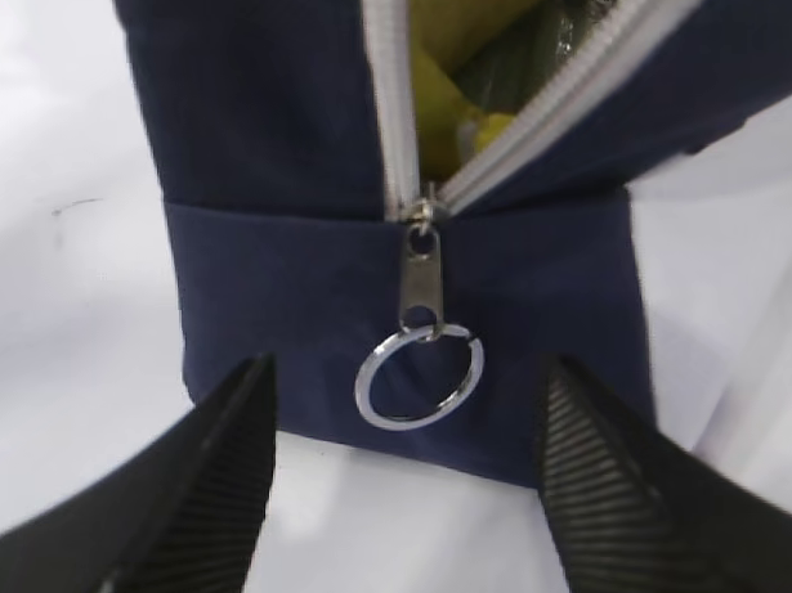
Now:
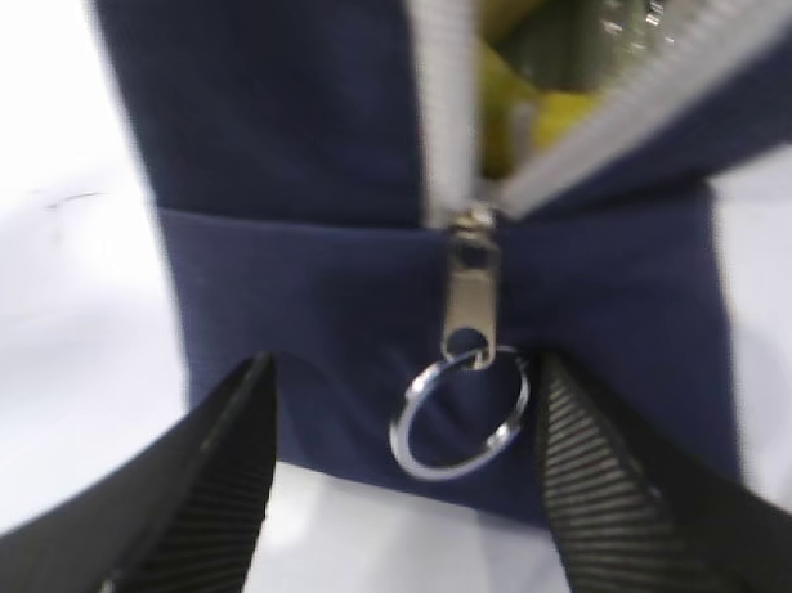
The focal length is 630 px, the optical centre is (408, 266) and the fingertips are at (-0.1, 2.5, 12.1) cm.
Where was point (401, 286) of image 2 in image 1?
[366, 266]
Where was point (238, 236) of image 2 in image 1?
[233, 223]
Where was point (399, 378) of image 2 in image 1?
[367, 344]
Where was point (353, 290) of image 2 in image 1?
[327, 269]
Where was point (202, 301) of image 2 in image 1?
[203, 282]
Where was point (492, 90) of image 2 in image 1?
[447, 110]
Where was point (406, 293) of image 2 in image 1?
[371, 272]
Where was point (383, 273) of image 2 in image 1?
[351, 255]
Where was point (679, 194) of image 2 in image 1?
[599, 196]
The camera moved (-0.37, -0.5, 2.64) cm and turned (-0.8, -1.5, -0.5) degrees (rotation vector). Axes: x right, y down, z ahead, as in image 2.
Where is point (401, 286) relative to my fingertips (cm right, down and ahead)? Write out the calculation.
Same point in image 1: (366, 266)
Lens distortion: small
Corrected for the turn = (366, 266) rotated by (0.8, 1.5, 0.5) degrees = (383, 257)
Disparity in y = 257 - 286 = -29 px
Pixels from centre = 257 - 266 = -9 px
Depth = (focal length * move down - pixels from centre * move ahead) / disparity = (630 * (-0.5) - (-9) * 2.64) / (-29) = (-315 - (-23.76)) / (-29) = -291.24 / (-29) = 10.0 cm
Right of the camera = (x - centre x) * depth / focal length = (401 - 408) * 10.0 / 630 = -0.1 cm
Down from the camera = (y - centre y) * depth / focal length = (286 - 266) * 10.0 / 630 = 0.3 cm
From the fingertips = (right, down, depth) - fingertips = (-0.1, 0.3, 10.0) - (-0.1, 2.5, 12.1) = (0.0, -2.2, -2.1) cm
Would the fingertips close on that exact spot? no
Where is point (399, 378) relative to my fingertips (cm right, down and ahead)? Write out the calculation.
Same point in image 1: (367, 344)
Lens distortion: small
Corrected for the turn = (367, 344) rotated by (0.8, 1.5, 0.5) degrees = (383, 335)
Disparity in y = 335 - 378 = -43 px
Pixels from centre = 335 - 266 = 69 px
Depth = (focal length * move down - pixels from centre * move ahead) / disparity = (630 * (-0.5) - 69 * 2.64) / (-43) = (-315 - 182.16) / (-43) = -497.16 / (-43) = 11.6 cm
Right of the camera = (x - centre x) * depth / focal length = (399 - 408) * 11.6 / 630 = -0.2 cm
Down from the camera = (y - centre y) * depth / focal length = (378 - 266) * 11.6 / 630 = 2.1 cm
From the fingertips = (right, down, depth) - fingertips = (-0.2, 2.1, 11.6) - (-0.1, 2.5, 12.1) = (-0.1, -0.4, -0.5) cm
Would the fingertips close on that exact spot? yes
